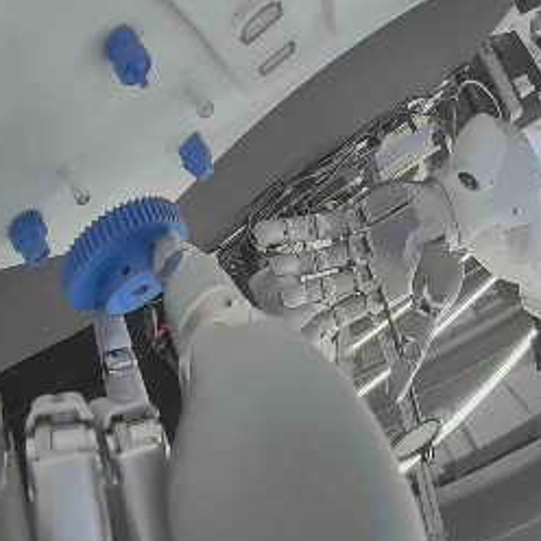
Depth to point (363, 55), please. Report lengths in inches. Answer: About 10.3 inches
Depth of point (411, 166) from the viewer (inches)? Answer: About 34.5 inches
From the camera, how far is point (59, 149) (inches)? Answer: About 4.5 inches
How far away does point (428, 302) sit from the point where this was shot (inches)? Answer: About 8.4 inches
Checking: how far is point (77, 361) from my camera right now (inches)? Answer: About 24.8 inches
